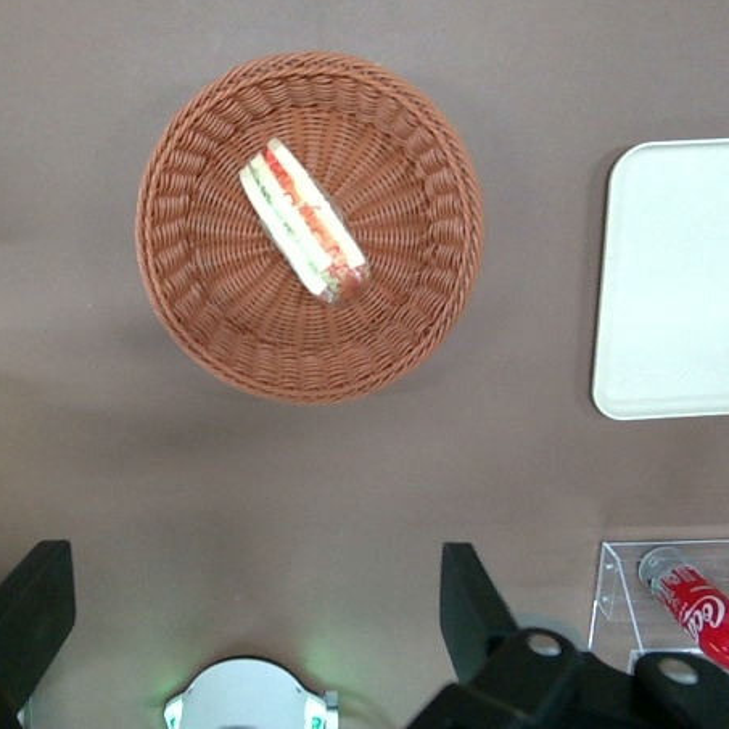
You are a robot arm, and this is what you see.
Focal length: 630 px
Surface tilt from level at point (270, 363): 57°
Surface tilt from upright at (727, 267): 90°
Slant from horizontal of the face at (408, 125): 65°
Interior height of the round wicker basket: 44 mm
